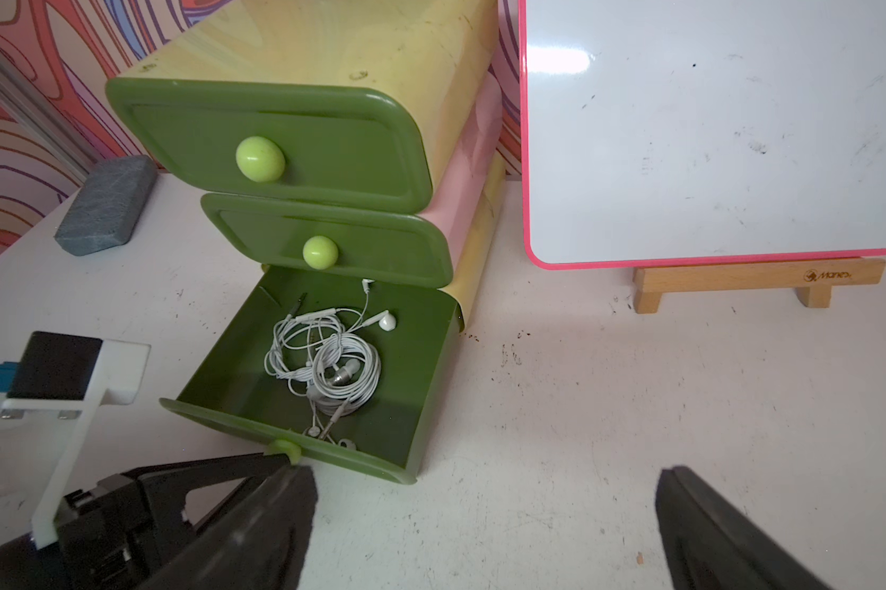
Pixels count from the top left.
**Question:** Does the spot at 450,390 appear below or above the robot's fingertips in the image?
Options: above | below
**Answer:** above

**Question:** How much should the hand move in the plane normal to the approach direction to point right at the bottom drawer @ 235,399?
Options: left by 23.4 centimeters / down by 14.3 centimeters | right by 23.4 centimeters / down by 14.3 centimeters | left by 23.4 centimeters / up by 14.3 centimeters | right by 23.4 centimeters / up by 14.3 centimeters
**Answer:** left by 23.4 centimeters / down by 14.3 centimeters

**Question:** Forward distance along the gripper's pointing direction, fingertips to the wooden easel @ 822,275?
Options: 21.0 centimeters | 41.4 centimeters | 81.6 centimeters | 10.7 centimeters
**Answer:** 21.0 centimeters

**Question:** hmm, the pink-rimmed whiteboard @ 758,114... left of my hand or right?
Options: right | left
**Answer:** right

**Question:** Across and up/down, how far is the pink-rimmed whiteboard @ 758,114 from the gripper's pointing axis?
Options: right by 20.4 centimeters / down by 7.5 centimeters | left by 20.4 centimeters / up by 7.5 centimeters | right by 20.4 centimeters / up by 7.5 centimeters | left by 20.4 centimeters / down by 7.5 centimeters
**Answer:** right by 20.4 centimeters / up by 7.5 centimeters

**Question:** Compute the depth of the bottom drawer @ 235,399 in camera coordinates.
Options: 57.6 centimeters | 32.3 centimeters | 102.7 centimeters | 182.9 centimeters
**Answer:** 32.3 centimeters

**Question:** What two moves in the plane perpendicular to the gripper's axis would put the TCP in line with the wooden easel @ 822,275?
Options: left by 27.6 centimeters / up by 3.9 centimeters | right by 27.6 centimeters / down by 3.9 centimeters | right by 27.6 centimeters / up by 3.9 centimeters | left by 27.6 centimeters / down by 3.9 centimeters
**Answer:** right by 27.6 centimeters / down by 3.9 centimeters

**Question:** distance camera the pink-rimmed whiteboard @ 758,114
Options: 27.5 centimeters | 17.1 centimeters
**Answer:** 27.5 centimeters

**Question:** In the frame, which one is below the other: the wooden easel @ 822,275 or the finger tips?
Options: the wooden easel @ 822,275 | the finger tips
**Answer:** the finger tips

